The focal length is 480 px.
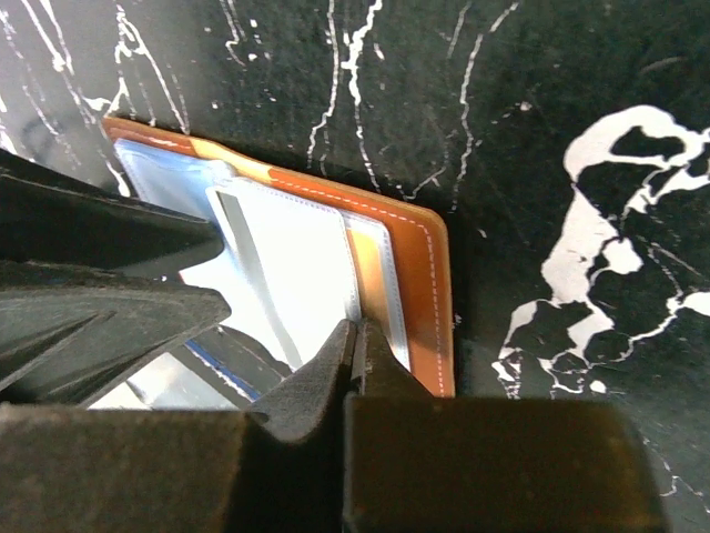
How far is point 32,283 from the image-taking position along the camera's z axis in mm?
134

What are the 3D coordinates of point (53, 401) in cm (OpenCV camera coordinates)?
(-9.7, 4.3, 15.8)

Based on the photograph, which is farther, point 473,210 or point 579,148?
point 473,210

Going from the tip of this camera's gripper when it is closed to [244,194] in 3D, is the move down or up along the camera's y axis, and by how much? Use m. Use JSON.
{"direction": "up", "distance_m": 0.042}

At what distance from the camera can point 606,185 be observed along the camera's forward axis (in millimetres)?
87

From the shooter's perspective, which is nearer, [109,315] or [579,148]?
[579,148]

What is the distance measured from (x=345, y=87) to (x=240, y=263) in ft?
0.309

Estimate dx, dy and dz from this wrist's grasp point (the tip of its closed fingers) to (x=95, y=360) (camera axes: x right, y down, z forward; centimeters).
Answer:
(-8.4, 1.1, 1.0)

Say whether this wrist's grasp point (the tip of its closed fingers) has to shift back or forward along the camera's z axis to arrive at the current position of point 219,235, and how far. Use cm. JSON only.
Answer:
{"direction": "forward", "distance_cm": 3.7}

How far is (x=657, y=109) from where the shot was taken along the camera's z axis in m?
0.074

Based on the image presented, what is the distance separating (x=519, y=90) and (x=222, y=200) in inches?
4.41

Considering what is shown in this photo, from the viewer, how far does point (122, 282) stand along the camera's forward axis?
147mm

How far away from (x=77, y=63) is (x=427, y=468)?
0.705 ft

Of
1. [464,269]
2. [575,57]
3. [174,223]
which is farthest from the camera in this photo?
[174,223]

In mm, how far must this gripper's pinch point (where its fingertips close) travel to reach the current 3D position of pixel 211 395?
316

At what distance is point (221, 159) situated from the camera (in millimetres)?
160

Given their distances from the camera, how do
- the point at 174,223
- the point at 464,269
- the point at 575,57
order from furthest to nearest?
the point at 174,223 → the point at 464,269 → the point at 575,57

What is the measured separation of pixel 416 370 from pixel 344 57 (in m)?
0.094

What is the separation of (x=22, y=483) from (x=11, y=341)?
0.137 m

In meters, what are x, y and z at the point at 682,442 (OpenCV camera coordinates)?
(0.082, 0.044, 0.114)

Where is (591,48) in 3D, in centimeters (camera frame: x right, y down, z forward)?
(3.8, -3.5, 7.5)

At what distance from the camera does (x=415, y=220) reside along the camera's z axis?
0.387 feet

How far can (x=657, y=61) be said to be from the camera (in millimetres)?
70

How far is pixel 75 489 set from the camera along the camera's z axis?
31 millimetres

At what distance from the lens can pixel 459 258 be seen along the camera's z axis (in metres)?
0.124
